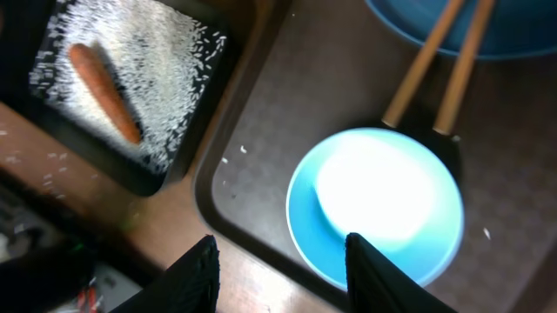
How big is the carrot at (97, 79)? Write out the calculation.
Physical size ≈ 12.6 cm
Edge pixels: (74, 44), (139, 142)
Size in pixels = √((139 - 74)² + (142 - 44)²) = 118 px
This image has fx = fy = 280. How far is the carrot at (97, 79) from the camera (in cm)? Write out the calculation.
Depth = focal length · physical size / size in pixels = 280 · 12.6 / 118 = 29.9 cm
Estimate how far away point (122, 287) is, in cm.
29.0
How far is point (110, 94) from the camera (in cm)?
30.0
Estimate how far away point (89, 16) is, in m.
0.324
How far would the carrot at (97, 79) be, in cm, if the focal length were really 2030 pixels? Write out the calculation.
Depth = focal length · physical size / size in pixels = 2030 · 12.6 / 118 = 216.8 cm
